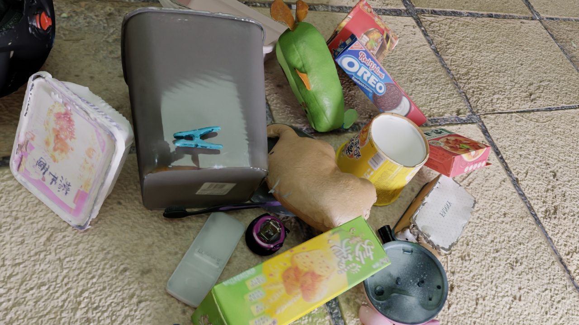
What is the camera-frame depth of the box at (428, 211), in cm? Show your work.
Edge pixels: (451, 178), (409, 241)
Actual span parallel to the image plane ~ 12.9 cm
Apparent span = sqrt((451 - 409)**2 + (241 - 178)**2) = 76 px
Focal length ~ 420 px
Distance from the camera = focal length * actual span / apparent span = 420 * 12.9 / 76 = 71.3 cm
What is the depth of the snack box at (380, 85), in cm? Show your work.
Edge pixels: (343, 42), (419, 126)
Actual span parallel to the image plane ~ 21.1 cm
Apparent span = sqrt((419 - 343)**2 + (126 - 42)**2) = 113 px
Distance from the camera = focal length * actual span / apparent span = 420 * 21.1 / 113 = 78.4 cm
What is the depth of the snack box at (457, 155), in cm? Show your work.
Edge pixels: (426, 139), (491, 164)
Actual span parallel to the image plane ~ 12.7 cm
Apparent span = sqrt((491 - 426)**2 + (164 - 139)**2) = 70 px
Distance from the camera = focal length * actual span / apparent span = 420 * 12.7 / 70 = 76.2 cm
